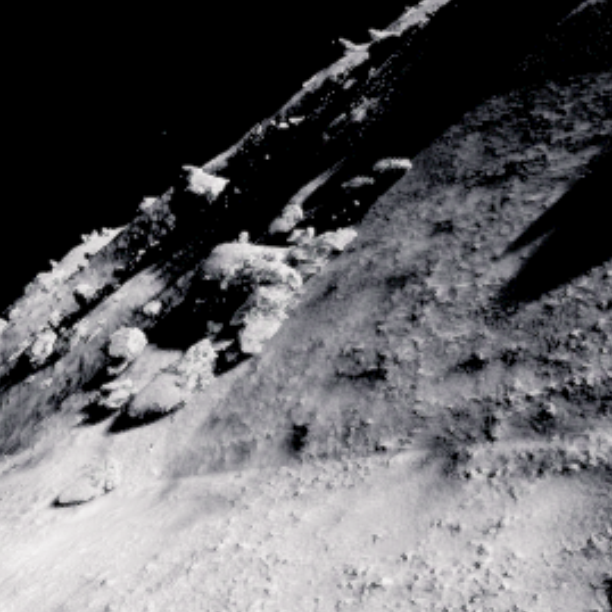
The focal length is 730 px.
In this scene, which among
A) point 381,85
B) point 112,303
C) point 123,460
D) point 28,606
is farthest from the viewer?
point 112,303

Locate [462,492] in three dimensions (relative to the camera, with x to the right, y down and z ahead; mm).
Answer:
(1007, 1278, 5184)

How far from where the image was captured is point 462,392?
6.73 meters

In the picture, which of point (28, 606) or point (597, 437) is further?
point (28, 606)

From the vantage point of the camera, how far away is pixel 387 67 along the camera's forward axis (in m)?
30.7

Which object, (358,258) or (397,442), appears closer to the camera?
(397,442)

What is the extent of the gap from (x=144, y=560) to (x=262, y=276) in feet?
22.7

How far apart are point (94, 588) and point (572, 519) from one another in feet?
13.0

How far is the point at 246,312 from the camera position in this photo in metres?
12.1

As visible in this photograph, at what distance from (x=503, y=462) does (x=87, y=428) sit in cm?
788

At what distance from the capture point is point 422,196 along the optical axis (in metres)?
12.5

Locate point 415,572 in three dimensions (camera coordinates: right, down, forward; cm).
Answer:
(60, 156, 437)

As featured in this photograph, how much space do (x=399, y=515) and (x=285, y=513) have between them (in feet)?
4.27

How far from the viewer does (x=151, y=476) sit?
9.56 metres

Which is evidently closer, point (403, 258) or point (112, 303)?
point (403, 258)

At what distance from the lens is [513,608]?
3657 mm

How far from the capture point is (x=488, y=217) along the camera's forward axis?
32.4 ft

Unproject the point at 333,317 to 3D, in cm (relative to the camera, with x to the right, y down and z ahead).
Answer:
(29, 19, 1043)

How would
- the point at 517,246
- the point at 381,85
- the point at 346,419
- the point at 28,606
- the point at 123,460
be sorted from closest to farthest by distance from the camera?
the point at 28,606 → the point at 346,419 → the point at 517,246 → the point at 123,460 → the point at 381,85

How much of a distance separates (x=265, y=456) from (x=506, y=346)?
277 centimetres

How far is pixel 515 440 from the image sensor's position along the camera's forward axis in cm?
572

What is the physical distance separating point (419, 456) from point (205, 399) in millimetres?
5174

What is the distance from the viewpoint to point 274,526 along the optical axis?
600 cm
